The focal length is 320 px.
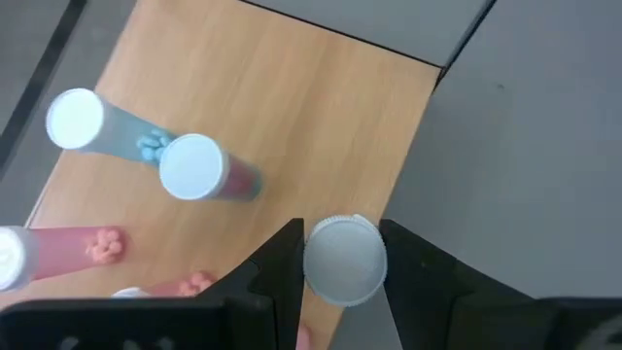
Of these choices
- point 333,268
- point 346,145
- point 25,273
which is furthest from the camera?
point 346,145

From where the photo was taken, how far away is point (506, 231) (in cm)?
20.5

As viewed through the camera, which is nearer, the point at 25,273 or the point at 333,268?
the point at 333,268

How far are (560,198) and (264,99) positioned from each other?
200mm

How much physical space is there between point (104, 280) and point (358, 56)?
199mm

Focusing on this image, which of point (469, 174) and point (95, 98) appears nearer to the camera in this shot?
point (95, 98)

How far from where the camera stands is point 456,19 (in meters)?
0.23

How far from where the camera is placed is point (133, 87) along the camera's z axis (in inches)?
7.71

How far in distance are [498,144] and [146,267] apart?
23.7 cm

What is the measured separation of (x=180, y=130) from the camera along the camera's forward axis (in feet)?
0.62

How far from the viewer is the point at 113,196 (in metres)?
0.19

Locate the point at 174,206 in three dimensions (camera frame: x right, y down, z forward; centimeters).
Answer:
(-8.2, 1.7, 18.5)

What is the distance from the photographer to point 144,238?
7.27 inches

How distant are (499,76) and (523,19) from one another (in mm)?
45

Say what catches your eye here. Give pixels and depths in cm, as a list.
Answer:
- white cap (342, 260): 9.3 cm

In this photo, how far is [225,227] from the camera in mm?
180

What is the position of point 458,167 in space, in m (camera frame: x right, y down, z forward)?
(0.098, -0.007, 0.213)

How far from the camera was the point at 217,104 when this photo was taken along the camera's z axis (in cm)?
18.9
